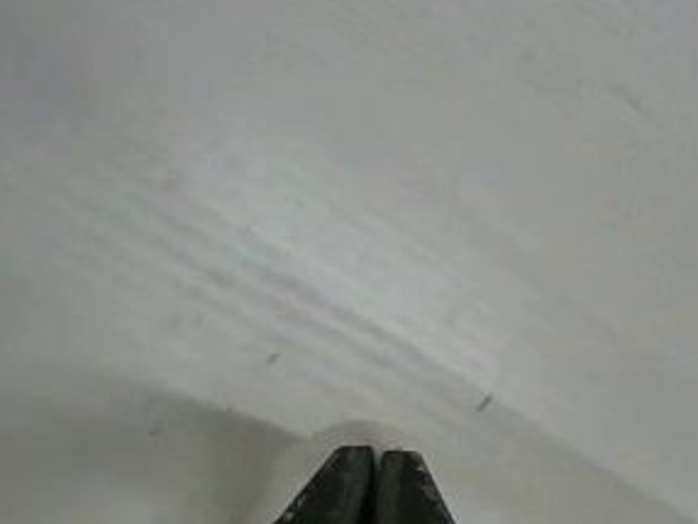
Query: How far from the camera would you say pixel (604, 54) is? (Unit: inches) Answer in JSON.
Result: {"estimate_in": 9.5}
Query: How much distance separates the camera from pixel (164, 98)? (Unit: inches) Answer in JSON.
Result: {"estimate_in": 7.6}
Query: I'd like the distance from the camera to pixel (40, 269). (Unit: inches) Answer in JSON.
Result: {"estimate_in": 7.2}
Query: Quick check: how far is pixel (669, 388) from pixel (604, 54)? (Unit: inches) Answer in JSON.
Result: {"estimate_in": 3.5}
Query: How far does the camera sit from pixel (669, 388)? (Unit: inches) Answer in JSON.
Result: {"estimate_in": 9.9}
